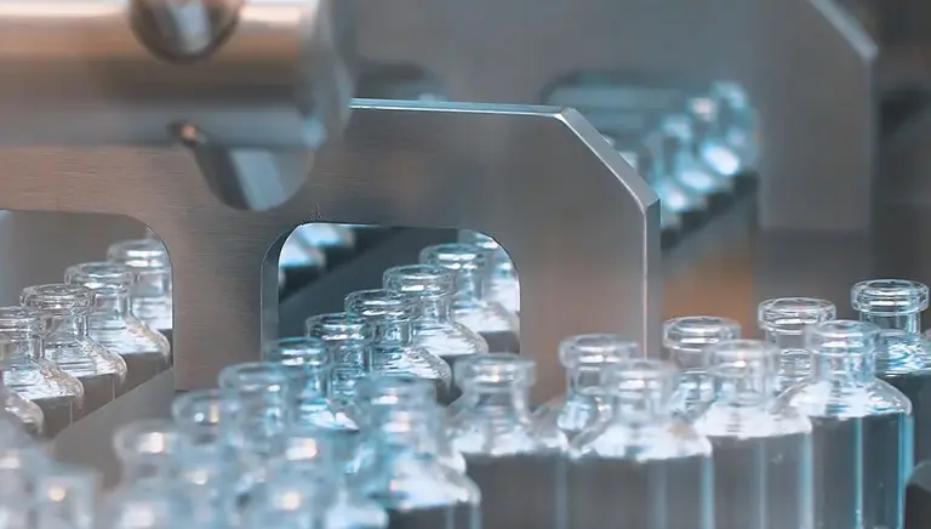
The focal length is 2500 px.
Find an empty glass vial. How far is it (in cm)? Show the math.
Position in the image: (76, 342)
Endpoints: (44, 285), (109, 400)
Size in the image = sqrt((109 - 44)^2 + (400 - 285)^2) = 132 px
Actual size: about 3.5 cm
Depth = focal length * actual size / size in the image = 2500 * 3.5 / 132 = 66.3 cm
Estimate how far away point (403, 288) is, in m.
0.671
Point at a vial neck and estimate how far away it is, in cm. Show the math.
Position in the image: (895, 322)
Endpoints: (860, 317), (920, 324)
Size in the image = sqrt((920 - 860)^2 + (324 - 317)^2) = 60 px
Actual size: about 1.7 cm
Depth = focal length * actual size / size in the image = 2500 * 1.7 / 60 = 70.8 cm
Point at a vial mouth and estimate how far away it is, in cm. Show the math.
Position in the image: (698, 333)
Endpoints: (663, 336), (740, 328)
Size in the image = sqrt((740 - 663)^2 + (336 - 328)^2) = 77 px
Actual size: about 1.9 cm
Depth = focal length * actual size / size in the image = 2500 * 1.9 / 77 = 61.7 cm
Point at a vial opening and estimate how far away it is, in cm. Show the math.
Position in the image: (793, 314)
Endpoints: (757, 318), (837, 309)
Size in the image = sqrt((837 - 757)^2 + (318 - 309)^2) = 81 px
Actual size: about 2.1 cm
Depth = focal length * actual size / size in the image = 2500 * 2.1 / 81 = 64.8 cm
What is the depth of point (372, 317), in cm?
64.0
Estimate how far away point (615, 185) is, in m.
0.632
